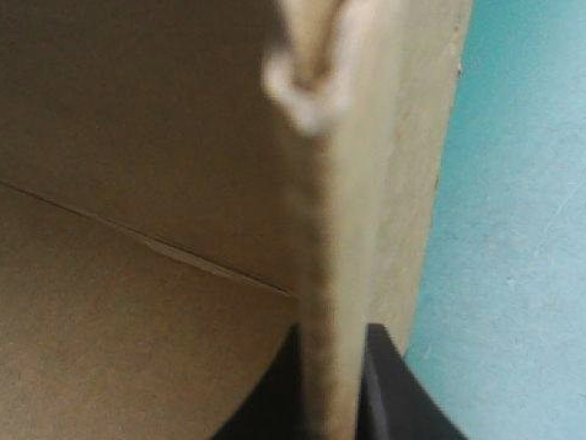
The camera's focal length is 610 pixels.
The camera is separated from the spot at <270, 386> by 93 mm.
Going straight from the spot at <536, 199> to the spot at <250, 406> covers 197 mm.
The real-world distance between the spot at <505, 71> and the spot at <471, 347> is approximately 140 mm.
